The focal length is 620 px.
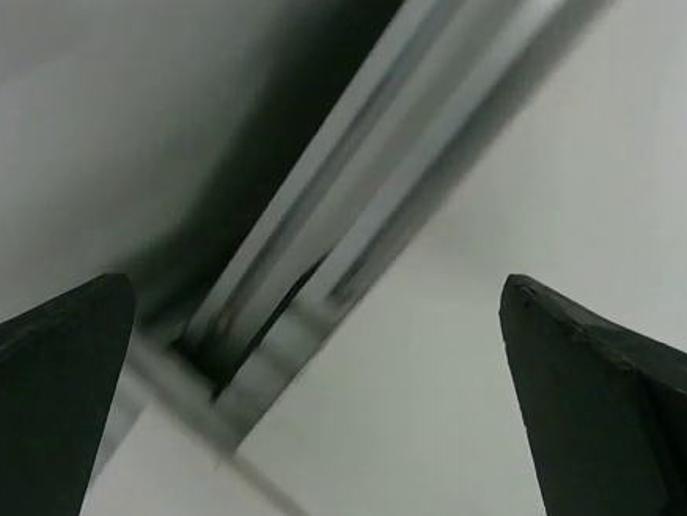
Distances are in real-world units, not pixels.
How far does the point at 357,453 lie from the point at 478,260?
0.108 m

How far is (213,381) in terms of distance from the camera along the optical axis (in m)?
0.308

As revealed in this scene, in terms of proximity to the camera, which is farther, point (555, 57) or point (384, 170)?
point (384, 170)

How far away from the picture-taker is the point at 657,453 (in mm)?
79

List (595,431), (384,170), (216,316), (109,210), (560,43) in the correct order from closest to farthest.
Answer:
(595,431)
(560,43)
(384,170)
(109,210)
(216,316)

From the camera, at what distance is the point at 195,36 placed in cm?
22.1

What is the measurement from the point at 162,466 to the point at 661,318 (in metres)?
0.243

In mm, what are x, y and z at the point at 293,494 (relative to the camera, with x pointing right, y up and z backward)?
(-24, -111, -296)

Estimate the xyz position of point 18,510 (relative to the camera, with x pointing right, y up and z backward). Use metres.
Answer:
(-0.053, -0.041, -0.100)

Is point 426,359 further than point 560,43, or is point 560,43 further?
point 426,359

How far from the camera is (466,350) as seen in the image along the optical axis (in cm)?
23.7

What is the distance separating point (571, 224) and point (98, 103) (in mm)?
167

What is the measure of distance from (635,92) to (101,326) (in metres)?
0.165

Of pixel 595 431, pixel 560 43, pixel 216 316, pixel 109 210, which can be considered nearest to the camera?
pixel 595 431

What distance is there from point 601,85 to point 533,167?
0.033 m

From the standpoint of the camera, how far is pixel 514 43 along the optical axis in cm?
19.6

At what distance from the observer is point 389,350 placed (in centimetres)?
25.0

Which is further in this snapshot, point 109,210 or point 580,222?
point 109,210

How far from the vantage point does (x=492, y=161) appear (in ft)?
0.685

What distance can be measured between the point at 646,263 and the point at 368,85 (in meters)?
0.114

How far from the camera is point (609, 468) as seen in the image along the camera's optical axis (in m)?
0.093

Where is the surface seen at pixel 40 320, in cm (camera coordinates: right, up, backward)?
(-5.5, -1.1, -11.1)

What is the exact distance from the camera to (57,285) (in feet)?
0.913
